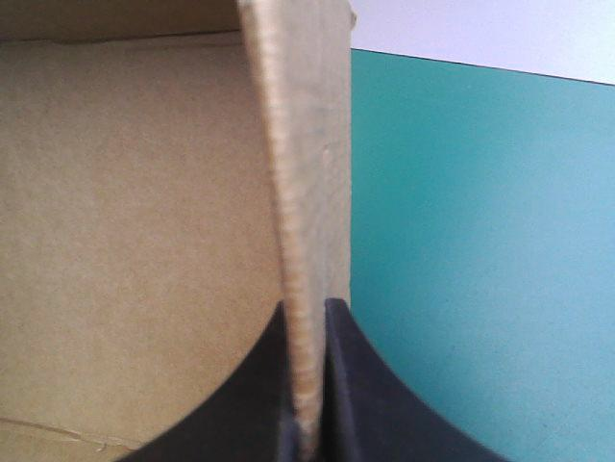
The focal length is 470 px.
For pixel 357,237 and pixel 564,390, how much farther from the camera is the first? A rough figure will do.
Roughly 0.12 m.

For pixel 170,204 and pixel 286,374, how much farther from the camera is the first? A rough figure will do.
Roughly 0.12 m.

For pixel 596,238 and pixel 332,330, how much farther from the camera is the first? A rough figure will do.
Roughly 0.29 m.

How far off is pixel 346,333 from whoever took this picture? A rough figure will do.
Roughly 0.10 m.

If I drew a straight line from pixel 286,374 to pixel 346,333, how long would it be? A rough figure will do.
Roughly 0.02 m.

